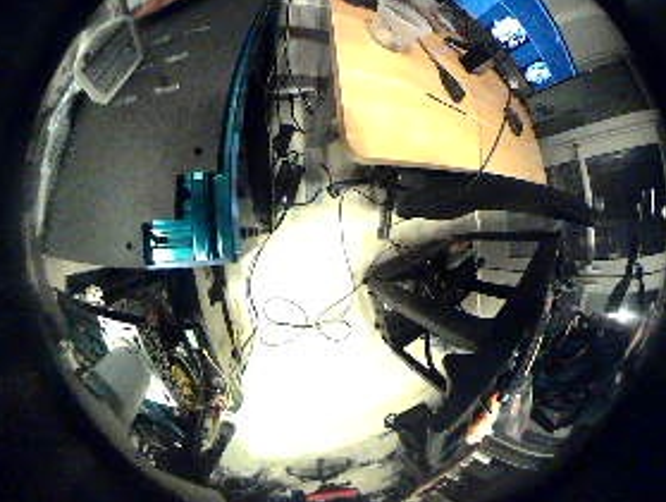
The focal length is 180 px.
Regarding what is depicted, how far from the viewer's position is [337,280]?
1173 millimetres

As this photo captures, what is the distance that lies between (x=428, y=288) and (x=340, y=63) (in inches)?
46.20

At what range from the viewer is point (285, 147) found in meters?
0.965

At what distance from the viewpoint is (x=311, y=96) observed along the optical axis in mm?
944

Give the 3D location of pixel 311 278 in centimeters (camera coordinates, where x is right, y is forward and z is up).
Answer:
(-13.3, 112.3, -17.1)

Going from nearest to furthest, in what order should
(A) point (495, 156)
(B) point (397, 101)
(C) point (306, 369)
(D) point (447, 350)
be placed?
1. (B) point (397, 101)
2. (A) point (495, 156)
3. (D) point (447, 350)
4. (C) point (306, 369)

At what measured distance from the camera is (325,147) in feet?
3.485

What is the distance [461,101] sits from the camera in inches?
10.88

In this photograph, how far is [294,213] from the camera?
3.462 feet

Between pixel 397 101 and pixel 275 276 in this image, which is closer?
pixel 397 101

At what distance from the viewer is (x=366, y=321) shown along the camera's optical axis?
4.211 feet

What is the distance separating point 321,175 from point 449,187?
2.785 feet

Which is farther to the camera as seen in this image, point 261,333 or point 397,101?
point 261,333

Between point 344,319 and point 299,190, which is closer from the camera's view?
point 299,190

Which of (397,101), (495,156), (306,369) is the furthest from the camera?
(306,369)

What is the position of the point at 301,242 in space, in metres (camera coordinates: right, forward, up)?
(-0.188, 1.086, 0.048)

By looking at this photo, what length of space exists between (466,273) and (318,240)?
1141 mm

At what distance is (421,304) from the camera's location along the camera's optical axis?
0.615 m

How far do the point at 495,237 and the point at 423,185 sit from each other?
1.021m

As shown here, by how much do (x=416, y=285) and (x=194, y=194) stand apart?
3.643 feet

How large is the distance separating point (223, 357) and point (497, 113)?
1.597 meters

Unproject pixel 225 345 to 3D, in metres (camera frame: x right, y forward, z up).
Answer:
(-0.566, 0.837, -0.517)

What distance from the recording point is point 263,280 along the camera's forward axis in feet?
3.426
